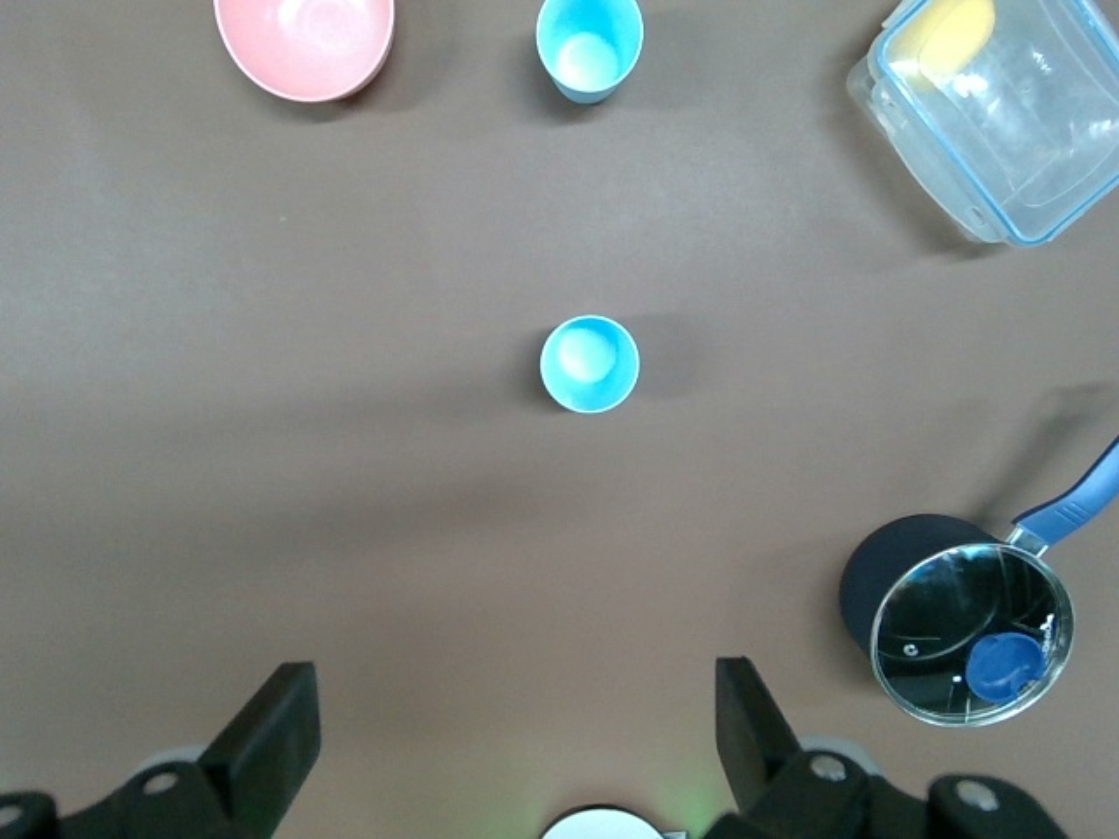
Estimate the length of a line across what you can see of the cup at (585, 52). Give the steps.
Real size ≈ 7.9 cm
Endpoints: (539, 52), (639, 52)
Size in the image = 639 - 539 = 100 px
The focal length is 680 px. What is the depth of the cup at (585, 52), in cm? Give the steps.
Depth = focal length * real size / size in the image = 680 * 7.9 / 100 = 53.7 cm
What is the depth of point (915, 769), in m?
0.694
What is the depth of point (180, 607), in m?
0.669
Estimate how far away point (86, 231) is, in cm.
58.9
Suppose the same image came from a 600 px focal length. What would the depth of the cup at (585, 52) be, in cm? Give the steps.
Depth = focal length * real size / size in the image = 600 * 7.9 / 100 = 47.4 cm
